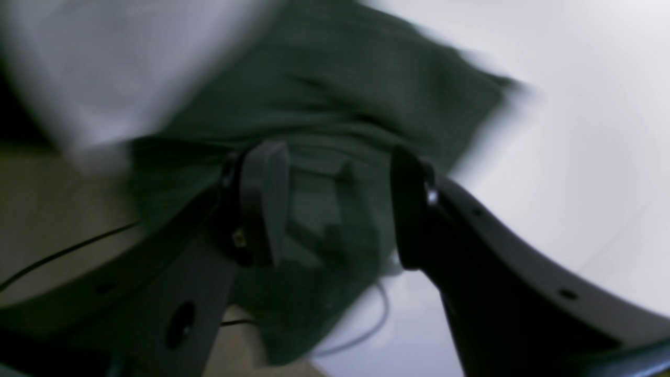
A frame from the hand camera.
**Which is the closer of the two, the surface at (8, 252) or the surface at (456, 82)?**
The surface at (456, 82)

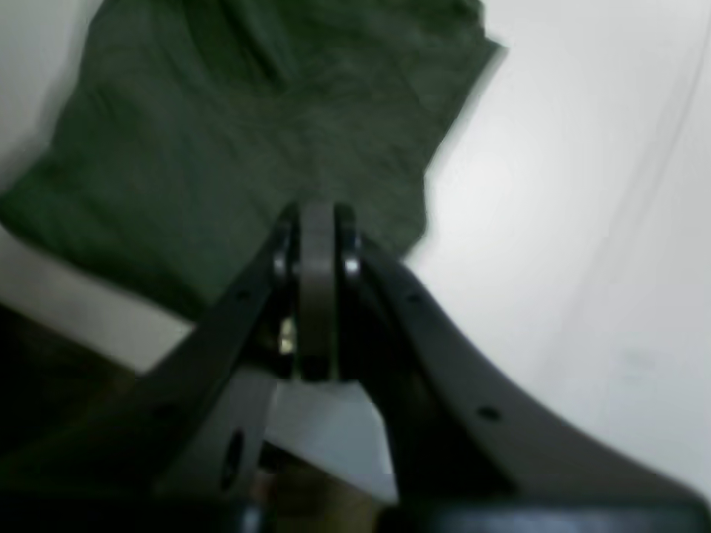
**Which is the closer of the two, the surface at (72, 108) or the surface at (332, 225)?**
The surface at (332, 225)

